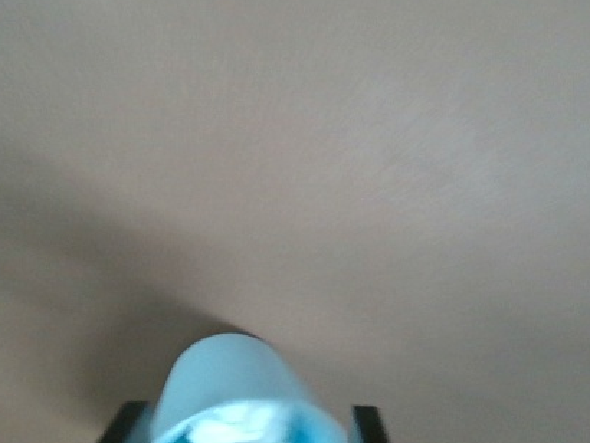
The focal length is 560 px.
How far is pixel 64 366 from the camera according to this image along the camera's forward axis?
252 mm

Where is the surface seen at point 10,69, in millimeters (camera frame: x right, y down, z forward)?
(-113, -61, 221)

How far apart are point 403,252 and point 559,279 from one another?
0.270ft

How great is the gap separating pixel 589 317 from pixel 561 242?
0.045 meters

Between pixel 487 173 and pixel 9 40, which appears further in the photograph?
pixel 487 173

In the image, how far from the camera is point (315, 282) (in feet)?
0.851

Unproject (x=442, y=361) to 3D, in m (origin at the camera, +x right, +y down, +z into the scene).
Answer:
(0.074, 0.070, 0.278)

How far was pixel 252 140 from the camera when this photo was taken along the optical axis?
0.241 metres

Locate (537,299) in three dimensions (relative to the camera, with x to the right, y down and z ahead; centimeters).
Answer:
(12.0, 3.9, 27.7)

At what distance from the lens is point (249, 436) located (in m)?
0.197

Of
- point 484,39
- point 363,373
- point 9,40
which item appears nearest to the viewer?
point 9,40

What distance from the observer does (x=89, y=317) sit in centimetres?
24.8

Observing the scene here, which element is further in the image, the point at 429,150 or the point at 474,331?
the point at 474,331

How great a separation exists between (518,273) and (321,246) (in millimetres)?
99

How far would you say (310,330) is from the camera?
0.867ft

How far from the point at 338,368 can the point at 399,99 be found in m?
0.130

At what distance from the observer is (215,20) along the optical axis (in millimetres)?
228

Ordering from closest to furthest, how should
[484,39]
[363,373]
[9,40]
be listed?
[9,40]
[484,39]
[363,373]

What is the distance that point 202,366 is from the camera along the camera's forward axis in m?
0.215

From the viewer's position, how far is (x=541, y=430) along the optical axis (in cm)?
29.6

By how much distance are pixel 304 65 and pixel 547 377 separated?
0.660ft

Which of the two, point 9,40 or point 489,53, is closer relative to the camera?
point 9,40

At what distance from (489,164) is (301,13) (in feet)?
0.356
